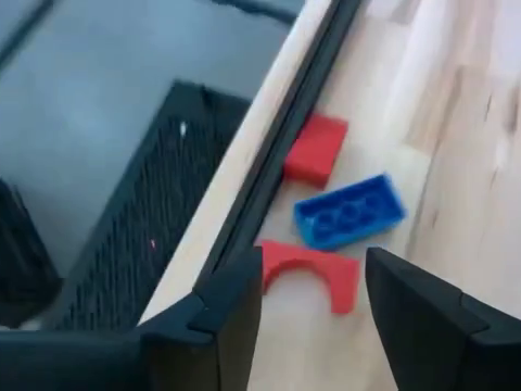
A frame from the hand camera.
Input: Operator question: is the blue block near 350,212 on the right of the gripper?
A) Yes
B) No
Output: A)
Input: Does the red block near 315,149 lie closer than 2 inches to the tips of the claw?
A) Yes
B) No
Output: B)
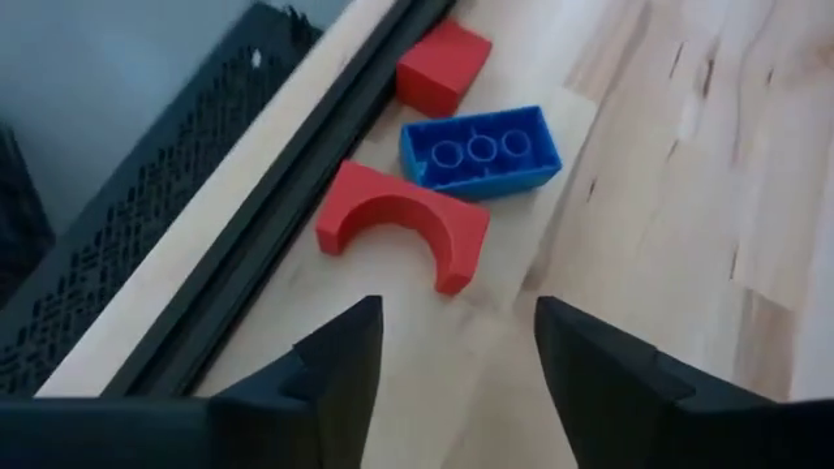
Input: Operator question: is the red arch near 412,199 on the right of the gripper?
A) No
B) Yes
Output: A)
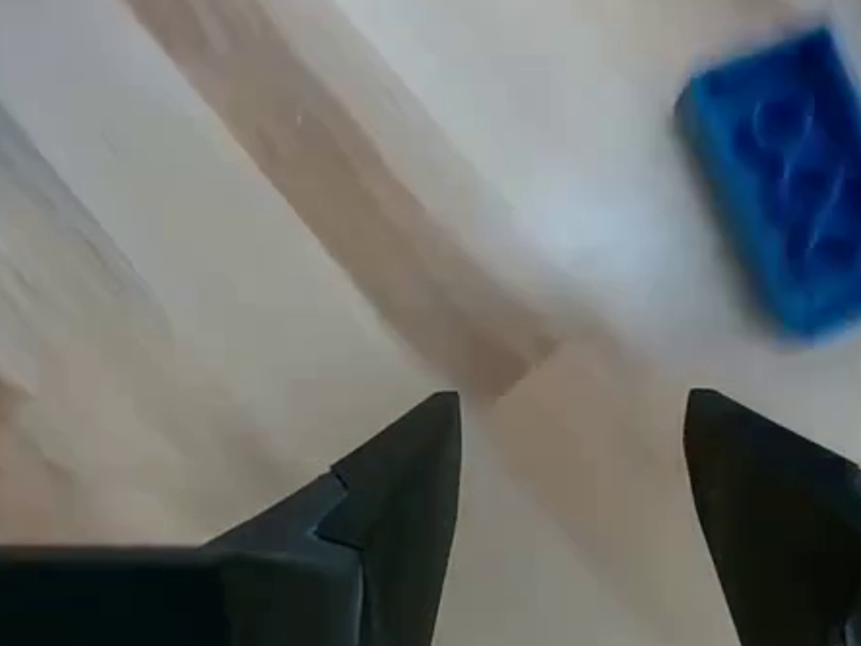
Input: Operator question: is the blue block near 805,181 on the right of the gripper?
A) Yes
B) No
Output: A)
